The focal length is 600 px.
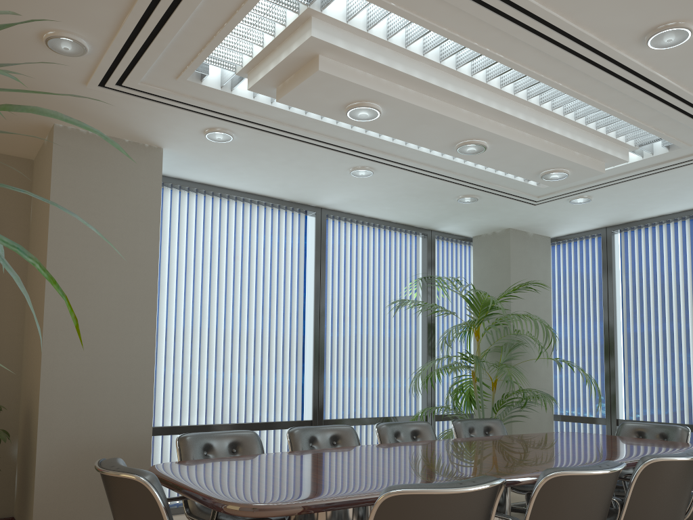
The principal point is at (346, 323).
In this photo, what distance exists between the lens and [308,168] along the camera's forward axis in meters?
5.20

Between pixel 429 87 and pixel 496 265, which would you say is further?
pixel 496 265

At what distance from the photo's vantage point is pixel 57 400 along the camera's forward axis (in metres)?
4.20

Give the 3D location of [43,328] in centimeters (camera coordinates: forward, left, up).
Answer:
(418, 212, -4)

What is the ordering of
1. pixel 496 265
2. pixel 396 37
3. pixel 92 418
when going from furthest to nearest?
pixel 496 265
pixel 92 418
pixel 396 37

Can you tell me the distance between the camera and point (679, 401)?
20.9 ft

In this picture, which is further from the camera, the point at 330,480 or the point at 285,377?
the point at 285,377

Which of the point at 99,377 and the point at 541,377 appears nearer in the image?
the point at 99,377

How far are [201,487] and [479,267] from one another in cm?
560

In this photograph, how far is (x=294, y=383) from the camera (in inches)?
245

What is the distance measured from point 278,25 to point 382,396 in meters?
4.52

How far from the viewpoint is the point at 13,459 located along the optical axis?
4834mm

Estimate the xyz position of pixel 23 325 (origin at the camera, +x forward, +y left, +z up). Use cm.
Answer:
(494, 267, -2)

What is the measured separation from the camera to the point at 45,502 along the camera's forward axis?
412 cm

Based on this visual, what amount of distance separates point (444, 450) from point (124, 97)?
10.4 ft

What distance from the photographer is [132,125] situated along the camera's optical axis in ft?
14.2

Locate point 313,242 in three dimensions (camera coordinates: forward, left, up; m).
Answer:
(6.37, 0.35, 0.86)

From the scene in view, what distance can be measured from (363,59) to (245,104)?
109 cm

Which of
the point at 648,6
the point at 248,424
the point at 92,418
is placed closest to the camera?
the point at 648,6

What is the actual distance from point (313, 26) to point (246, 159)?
212 centimetres

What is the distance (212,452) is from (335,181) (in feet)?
9.07

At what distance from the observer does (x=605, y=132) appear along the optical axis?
4.38 m

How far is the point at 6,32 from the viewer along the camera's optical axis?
3.15 m
